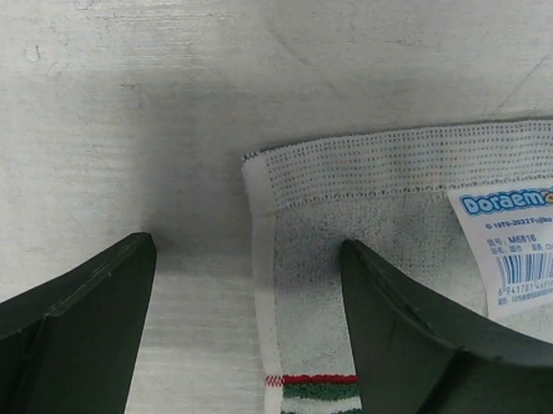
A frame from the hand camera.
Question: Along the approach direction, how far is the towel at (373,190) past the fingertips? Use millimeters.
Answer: 11

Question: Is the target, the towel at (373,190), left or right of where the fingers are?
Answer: right

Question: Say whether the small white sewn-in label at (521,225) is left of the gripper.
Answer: nope

